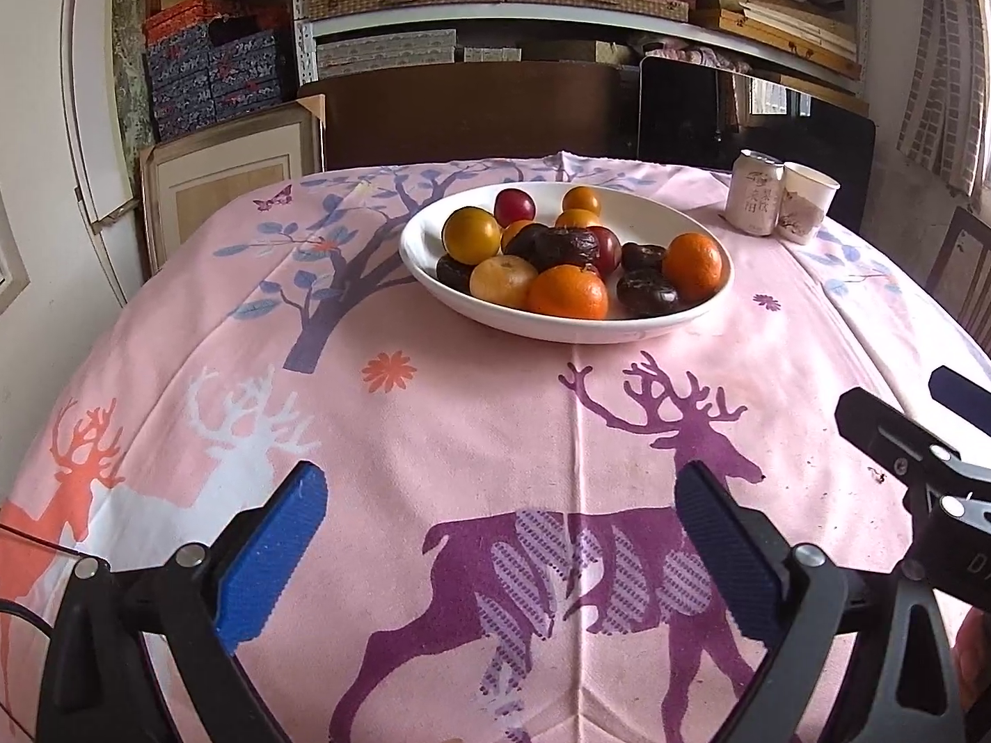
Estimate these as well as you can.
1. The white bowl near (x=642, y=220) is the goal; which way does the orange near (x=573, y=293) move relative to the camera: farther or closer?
Farther
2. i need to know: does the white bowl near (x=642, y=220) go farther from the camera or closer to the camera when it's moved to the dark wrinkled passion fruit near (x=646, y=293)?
Closer
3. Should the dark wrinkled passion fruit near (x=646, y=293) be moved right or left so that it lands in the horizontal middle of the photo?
Left
